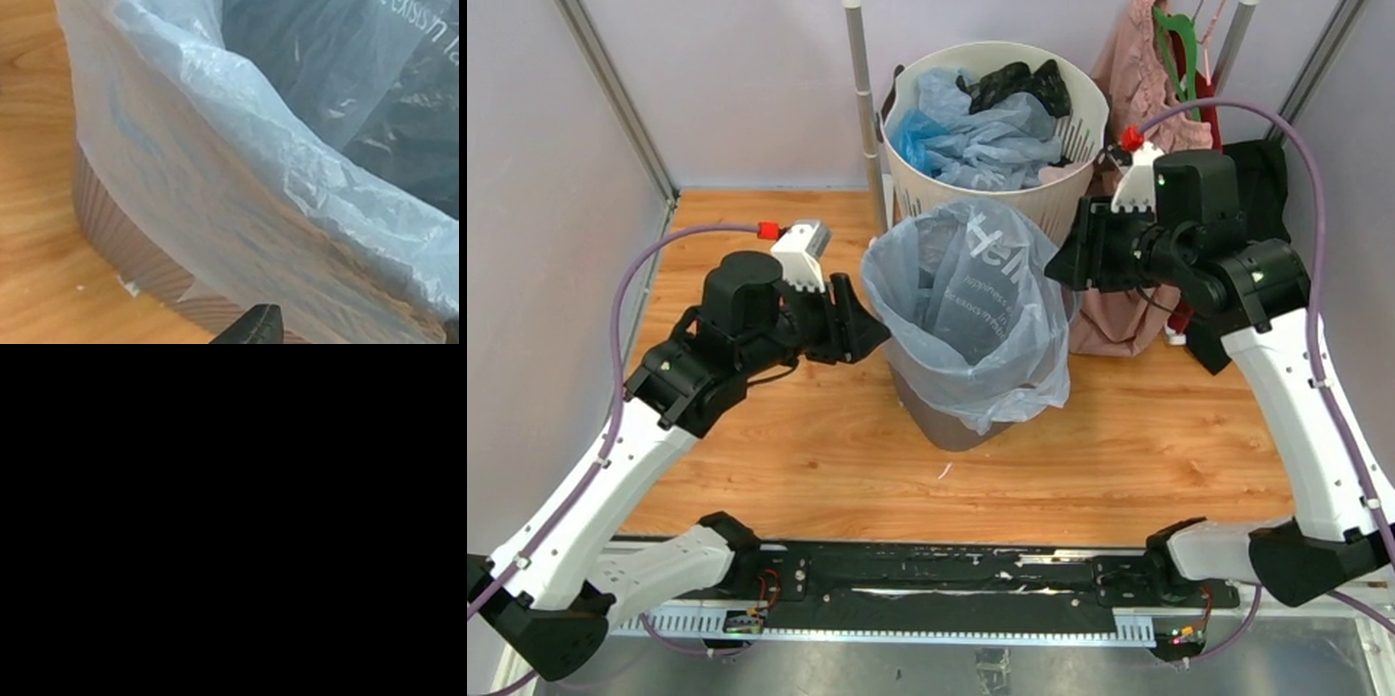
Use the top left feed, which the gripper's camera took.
If you stretched a string from the bag at x=442, y=98 straight to the point at x=197, y=326, how long would it be in mm? Digits only.
223
The point at x=434, y=292 and the bag at x=442, y=98: which one is nearer to the camera?
point at x=434, y=292
quick q: the point at x=332, y=103 farther from cam than the point at x=9, y=29?
no
